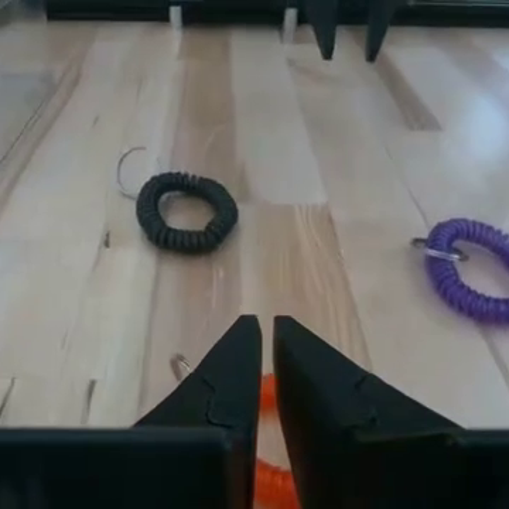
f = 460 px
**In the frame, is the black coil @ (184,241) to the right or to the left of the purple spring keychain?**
Left.

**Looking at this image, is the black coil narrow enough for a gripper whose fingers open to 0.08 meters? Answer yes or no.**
Yes.

